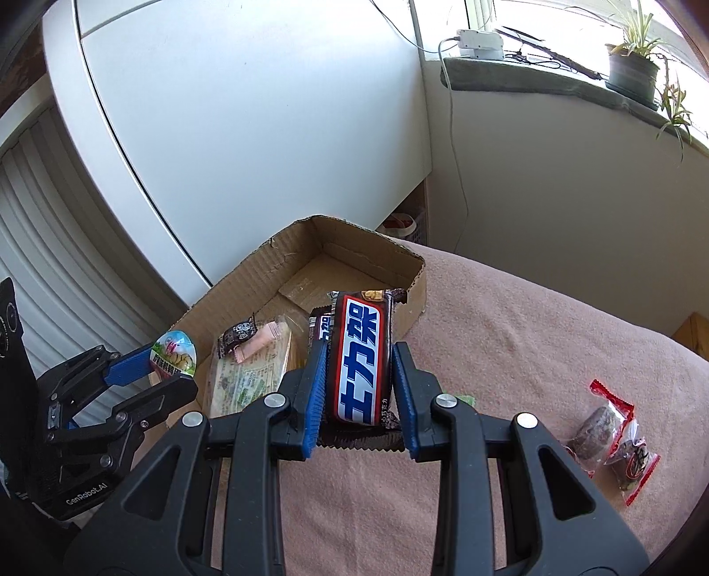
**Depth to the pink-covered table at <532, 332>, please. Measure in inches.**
9 inches.

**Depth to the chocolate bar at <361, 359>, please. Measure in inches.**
4 inches.

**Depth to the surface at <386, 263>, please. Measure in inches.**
11 inches.

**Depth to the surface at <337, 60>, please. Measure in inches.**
13 inches.

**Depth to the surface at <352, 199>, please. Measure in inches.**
19 inches.

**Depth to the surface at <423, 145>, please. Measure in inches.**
25 inches.

